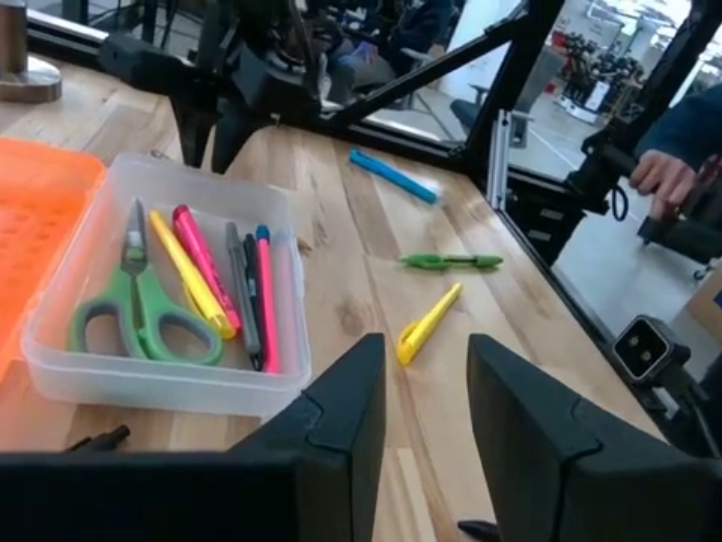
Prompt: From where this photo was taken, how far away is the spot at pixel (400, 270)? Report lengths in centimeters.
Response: 45.2 centimeters

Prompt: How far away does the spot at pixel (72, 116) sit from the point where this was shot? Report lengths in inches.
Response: 19.3 inches

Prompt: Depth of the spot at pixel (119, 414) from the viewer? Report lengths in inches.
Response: 9.5 inches

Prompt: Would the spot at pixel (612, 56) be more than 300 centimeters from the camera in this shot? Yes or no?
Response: yes

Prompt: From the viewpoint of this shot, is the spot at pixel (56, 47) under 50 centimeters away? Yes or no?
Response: no

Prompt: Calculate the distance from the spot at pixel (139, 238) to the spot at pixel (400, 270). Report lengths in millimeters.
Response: 220 millimeters

